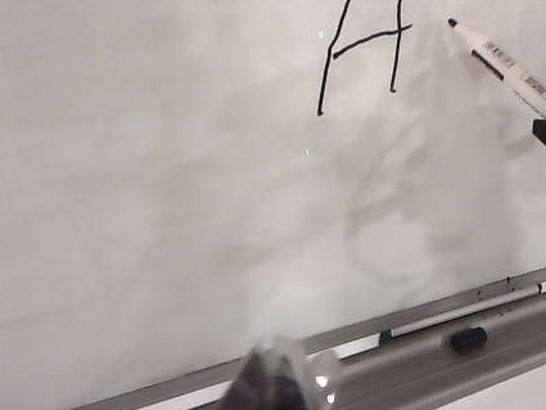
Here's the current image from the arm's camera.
what's the side-to-side gap from the fingers to the whiteboard near 135,202
In inches, please.
Answer:
Estimate: 4.0 inches left.
Looking through the wrist camera, do I go up or down to face the marker near 529,89 head-on?
Answer:
In the picture, up.
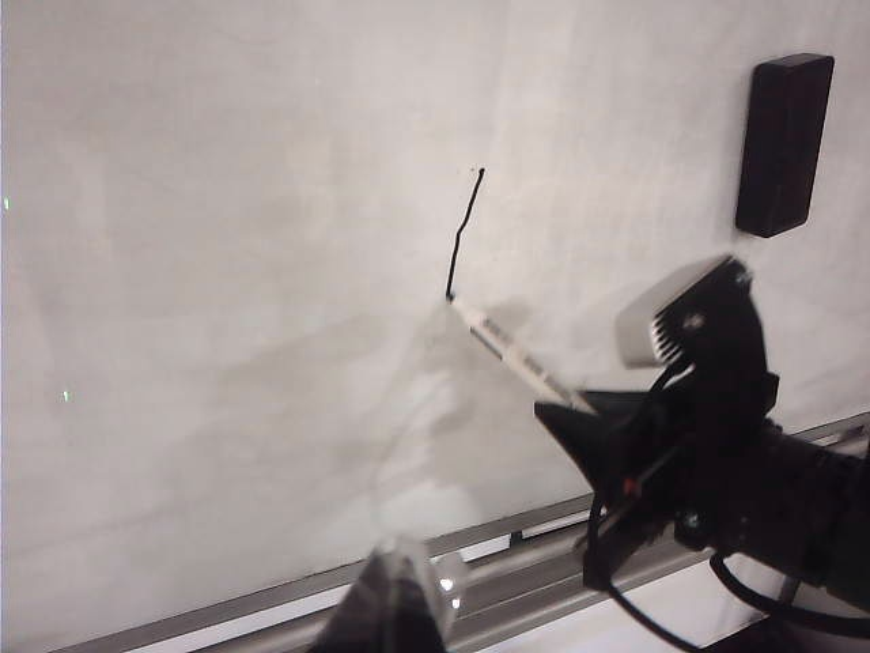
what's the side-to-side gap from the fingers to the black eraser near 790,85
In inches, please.
Answer:
Estimate: 9.4 inches right.
Looking through the wrist camera, do I go up or down to face the black eraser near 790,85 head-on?
Answer:
In the picture, up.
